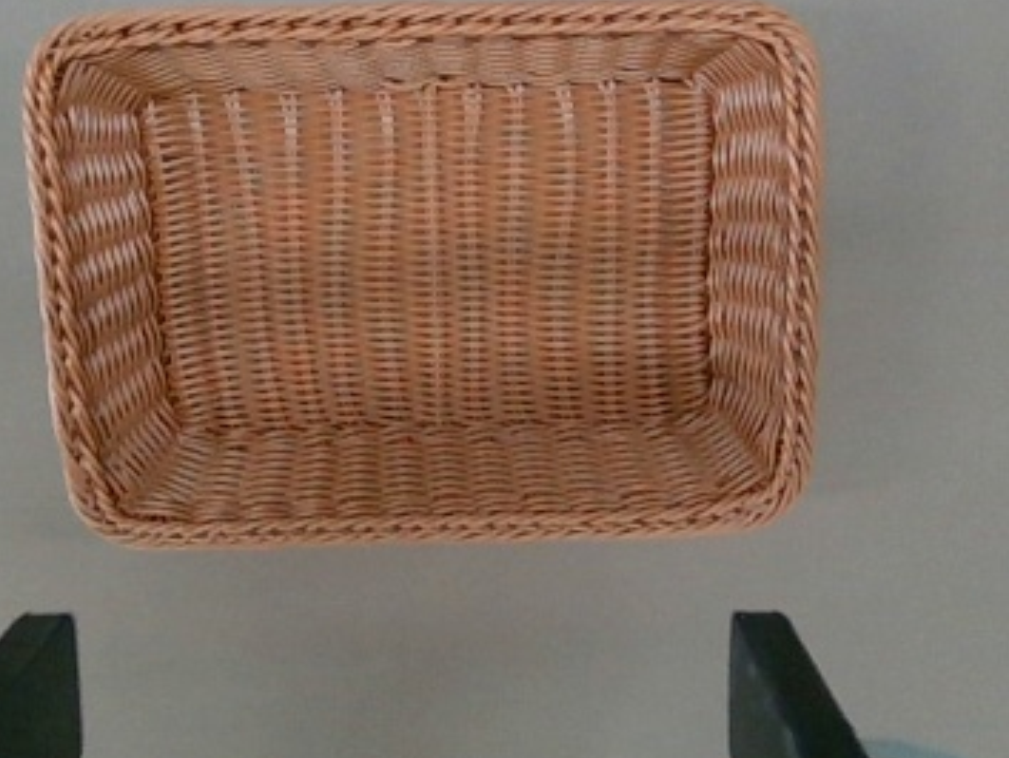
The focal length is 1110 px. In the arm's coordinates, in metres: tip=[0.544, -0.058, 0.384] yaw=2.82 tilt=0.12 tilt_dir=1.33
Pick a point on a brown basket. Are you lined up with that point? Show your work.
Brown basket: at (414, 272)
Spot straight below the gripper: (447, 187)
Gap right in the image: about -0.017 m
Gap up in the image: about -0.041 m
Image right, in the arm's axes = (cos(yaw), sin(yaw)) = (cos(2.82), sin(2.82)) = (-0.949, 0.316)
Image up, in the arm's axes = (-sin(yaw), cos(yaw)) = (-0.316, -0.949)
Move = gap right * image right + gap up * image up = -0.017 * (-0.949, 0.316) + (-0.041) * (-0.316, -0.949) = (0.029, 0.034) m
New position = tip + move = (0.544, -0.058) + (0.029, 0.034) = (0.573, -0.024) m
Length of the move = sqrt(0.029^2 + 0.034^2) = 0.045 m
Lined up (within 0.02 m)? 0.045 >= 0.02, so no
